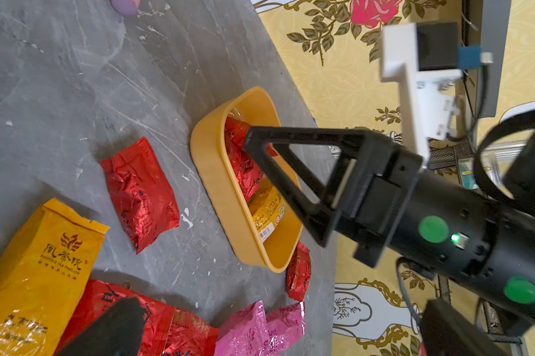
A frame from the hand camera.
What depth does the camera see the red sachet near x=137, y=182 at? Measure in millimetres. 281 millimetres
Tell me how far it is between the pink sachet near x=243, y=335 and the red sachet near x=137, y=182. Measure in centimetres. 22.8 centimetres
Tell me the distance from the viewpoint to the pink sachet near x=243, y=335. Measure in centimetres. 37.1 centimetres
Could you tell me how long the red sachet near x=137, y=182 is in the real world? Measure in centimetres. 8.9 centimetres
